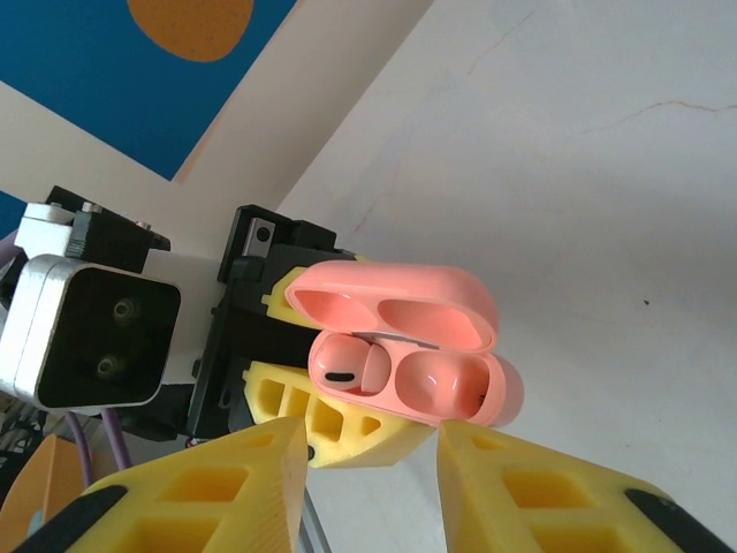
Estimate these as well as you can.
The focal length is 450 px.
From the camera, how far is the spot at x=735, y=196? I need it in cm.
Roughly 25.9 cm
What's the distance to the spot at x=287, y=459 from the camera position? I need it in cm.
Roughly 7.5 cm
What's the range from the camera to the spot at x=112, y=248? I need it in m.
Roughly 0.143 m
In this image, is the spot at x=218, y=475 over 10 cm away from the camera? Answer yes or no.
No
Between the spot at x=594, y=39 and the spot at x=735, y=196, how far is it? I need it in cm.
Roughly 20.2 cm
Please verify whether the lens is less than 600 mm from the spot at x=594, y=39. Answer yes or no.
Yes
